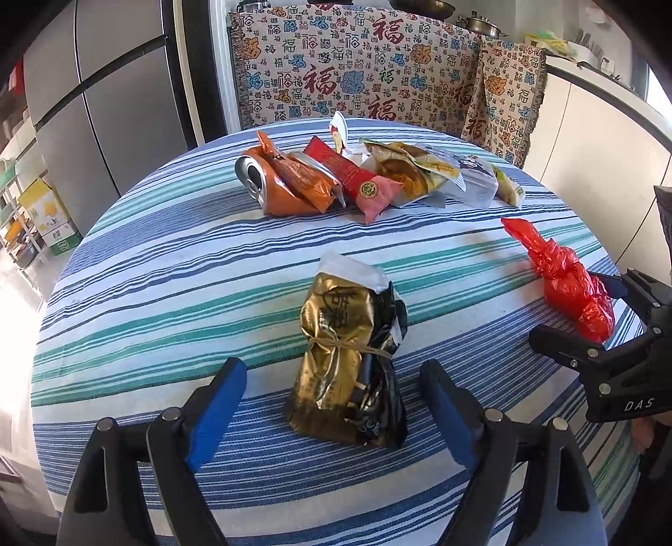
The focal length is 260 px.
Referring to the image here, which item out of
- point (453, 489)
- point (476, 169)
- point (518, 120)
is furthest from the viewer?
point (518, 120)

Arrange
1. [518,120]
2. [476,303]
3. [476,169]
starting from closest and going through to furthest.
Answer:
[476,303] → [476,169] → [518,120]

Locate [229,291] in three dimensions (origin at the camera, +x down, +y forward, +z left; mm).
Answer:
(2, 141, 60)

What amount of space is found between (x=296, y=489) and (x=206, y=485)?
40 millimetres

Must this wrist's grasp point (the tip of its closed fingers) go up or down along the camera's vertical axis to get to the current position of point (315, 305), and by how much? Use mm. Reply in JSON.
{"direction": "up", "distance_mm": 28}

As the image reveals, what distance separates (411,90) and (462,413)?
1.085m

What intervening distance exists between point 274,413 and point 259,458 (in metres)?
0.022

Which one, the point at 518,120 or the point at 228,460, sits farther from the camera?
the point at 518,120

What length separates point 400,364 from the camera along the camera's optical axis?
116mm

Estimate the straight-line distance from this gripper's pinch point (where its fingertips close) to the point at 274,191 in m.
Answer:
0.109

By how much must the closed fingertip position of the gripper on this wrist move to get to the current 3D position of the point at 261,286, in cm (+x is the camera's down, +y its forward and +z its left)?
(-3.6, 1.3, 4.1)

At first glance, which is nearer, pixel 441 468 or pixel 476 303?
pixel 441 468

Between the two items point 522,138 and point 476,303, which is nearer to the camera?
point 476,303

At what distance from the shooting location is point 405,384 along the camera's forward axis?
11.0 centimetres

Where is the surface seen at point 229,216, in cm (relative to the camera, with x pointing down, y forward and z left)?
(-5.6, 18.5, 8.2)

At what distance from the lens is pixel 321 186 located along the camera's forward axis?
0.159m

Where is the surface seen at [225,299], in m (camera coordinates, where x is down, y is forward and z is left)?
(0.007, 0.137, 0.061)

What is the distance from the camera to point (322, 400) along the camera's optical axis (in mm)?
87

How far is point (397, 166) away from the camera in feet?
0.569

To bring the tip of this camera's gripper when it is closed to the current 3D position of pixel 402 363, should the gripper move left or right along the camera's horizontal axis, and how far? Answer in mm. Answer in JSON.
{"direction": "right", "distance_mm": 34}

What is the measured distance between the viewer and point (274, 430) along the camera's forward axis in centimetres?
9.5

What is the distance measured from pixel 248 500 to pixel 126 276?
170mm

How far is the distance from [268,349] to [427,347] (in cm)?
7.9

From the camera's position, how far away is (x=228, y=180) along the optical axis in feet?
0.738

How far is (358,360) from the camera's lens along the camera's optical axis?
0.288 ft

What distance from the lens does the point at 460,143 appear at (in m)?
0.330

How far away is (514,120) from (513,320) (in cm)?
98.4
